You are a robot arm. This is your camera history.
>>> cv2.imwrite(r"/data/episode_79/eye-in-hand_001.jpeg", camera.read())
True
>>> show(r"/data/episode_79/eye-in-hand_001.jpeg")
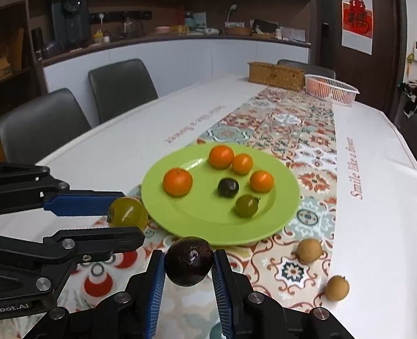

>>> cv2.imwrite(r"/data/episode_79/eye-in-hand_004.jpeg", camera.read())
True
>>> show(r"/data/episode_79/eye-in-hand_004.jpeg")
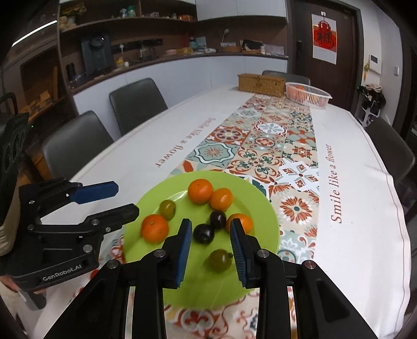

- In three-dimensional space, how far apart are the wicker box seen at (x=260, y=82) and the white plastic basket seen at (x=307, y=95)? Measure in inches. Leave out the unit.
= 10.0
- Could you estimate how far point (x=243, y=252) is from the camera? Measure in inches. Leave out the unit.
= 3.0
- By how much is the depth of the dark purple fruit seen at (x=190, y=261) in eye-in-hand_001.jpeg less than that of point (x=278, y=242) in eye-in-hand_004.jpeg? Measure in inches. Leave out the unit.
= 3.0
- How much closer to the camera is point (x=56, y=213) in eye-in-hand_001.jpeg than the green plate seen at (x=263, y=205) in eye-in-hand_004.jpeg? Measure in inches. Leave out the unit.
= 4.0
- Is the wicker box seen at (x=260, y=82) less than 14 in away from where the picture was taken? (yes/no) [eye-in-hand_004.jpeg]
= No.
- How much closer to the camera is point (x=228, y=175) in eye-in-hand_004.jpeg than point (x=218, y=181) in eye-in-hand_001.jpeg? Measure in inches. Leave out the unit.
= 2.1
